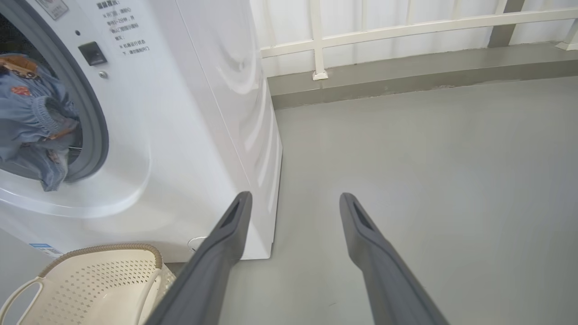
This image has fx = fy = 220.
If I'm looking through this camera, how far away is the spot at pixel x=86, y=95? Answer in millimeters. 251mm
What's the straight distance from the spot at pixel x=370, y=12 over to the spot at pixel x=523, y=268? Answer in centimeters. 91.9cm
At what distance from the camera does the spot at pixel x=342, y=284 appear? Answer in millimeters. 426mm
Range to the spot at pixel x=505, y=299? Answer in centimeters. 35.3cm
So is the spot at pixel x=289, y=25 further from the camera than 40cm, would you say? Yep
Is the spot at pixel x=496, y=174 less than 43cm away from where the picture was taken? Nope
